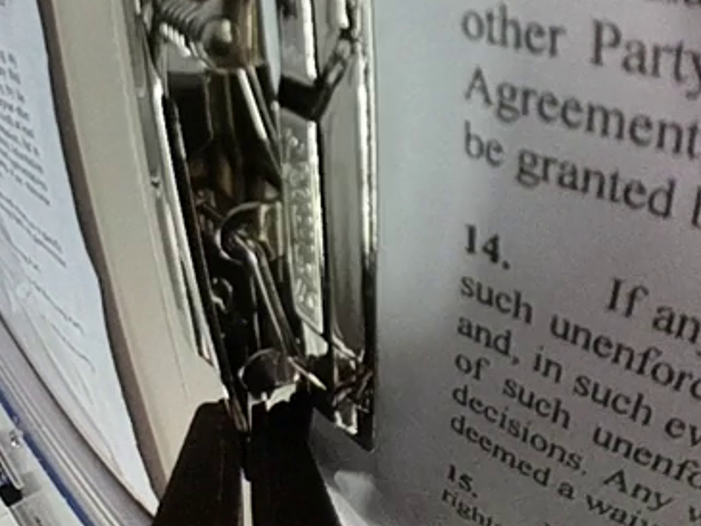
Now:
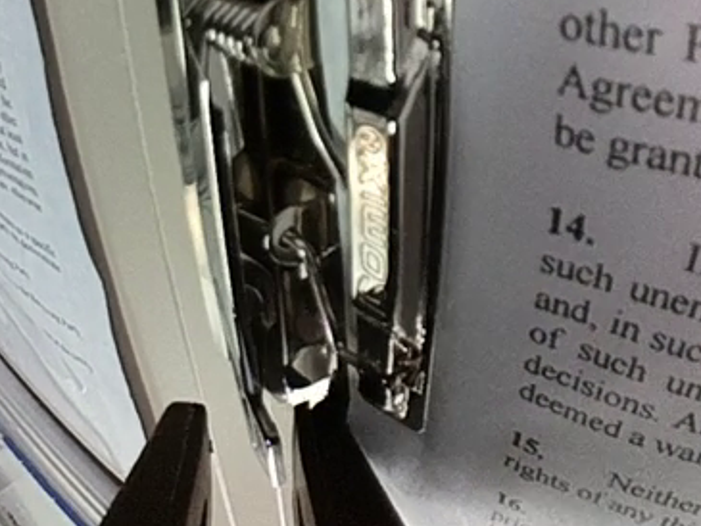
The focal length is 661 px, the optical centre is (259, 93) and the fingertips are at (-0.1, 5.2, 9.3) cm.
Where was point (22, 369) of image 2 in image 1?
[38, 365]
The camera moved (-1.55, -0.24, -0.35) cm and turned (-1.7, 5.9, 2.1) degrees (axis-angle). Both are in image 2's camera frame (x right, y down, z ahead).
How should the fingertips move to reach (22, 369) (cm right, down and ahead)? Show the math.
Same point in image 1: (38, 365)
Lens distortion: noticeable, but triangulation still works here
Without the rotation = (38, 365) rotated by (1.7, -5.9, -2.1) degrees = (-27, 362)
Parallax in x = -27 - 22 = -49 px
Pixels from centre = -27 - 259 = -286 px
Depth = (focal length * move right - pixels from centre * move ahead) / parallax = (661 * (-1.55) - (-286) * (-0.35)) / (-49) = (-1024.55 - 100.1) / (-49) = -1124.65 / (-49) = 23.0 cm
Right of the camera: about -9.2 cm
Down from the camera: about 10.7 cm
Offset = (right, down, depth) - fingertips = (-9.2, 10.7, 23.0) - (-0.1, 5.2, 9.3) = (-9.1, 5.5, 13.7) cm
If I closed now, would that point be between the fingertips? no
